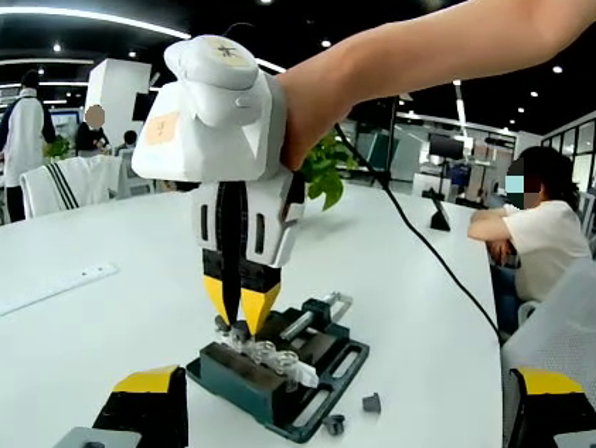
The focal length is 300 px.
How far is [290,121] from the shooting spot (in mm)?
183

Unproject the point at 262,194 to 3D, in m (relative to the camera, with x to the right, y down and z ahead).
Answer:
(-0.023, -0.019, 0.191)

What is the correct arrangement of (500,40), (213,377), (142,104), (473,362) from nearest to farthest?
(500,40) < (213,377) < (473,362) < (142,104)

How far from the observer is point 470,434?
180 mm

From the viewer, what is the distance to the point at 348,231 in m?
0.81

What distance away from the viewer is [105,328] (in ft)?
0.99

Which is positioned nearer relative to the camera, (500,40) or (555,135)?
(500,40)

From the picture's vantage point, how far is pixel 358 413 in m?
0.22

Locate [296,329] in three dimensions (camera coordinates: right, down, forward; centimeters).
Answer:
(-0.3, 10.5, 28.7)

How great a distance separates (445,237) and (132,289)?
84.1 cm

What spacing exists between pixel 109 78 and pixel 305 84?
613.0 cm

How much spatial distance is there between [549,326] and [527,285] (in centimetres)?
74.9

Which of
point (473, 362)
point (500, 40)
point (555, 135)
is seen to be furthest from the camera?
point (555, 135)

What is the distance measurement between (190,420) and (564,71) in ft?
16.46

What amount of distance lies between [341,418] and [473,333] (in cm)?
25.2

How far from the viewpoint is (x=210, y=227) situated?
0.712 feet

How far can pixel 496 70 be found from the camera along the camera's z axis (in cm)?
16.6

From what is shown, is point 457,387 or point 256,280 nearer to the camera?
point 256,280

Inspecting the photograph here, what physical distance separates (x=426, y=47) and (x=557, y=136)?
6.43 meters

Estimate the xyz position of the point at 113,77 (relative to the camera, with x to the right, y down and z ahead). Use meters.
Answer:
(-3.585, -2.788, 4.401)

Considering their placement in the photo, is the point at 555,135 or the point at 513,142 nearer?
the point at 555,135

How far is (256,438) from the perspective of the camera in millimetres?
190

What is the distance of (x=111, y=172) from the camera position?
1.01 m
